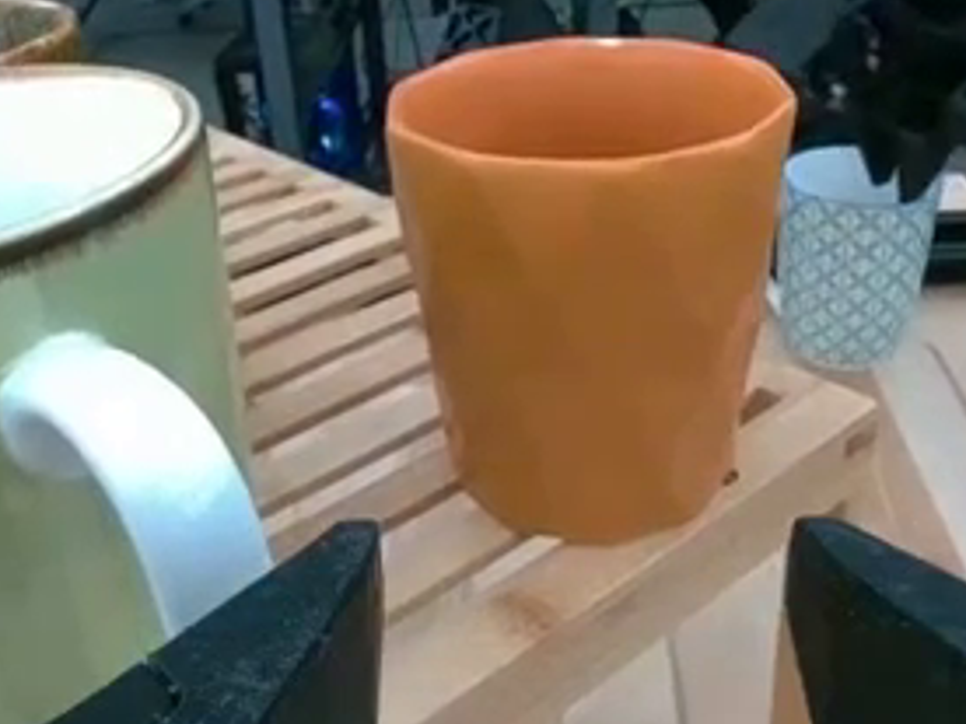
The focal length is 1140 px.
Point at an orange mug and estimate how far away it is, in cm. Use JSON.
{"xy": [586, 341], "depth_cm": 23.4}
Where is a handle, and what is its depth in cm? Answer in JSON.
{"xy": [103, 421], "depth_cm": 13.4}
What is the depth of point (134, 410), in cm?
13.4
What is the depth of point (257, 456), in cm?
30.9
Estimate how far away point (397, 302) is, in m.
0.389
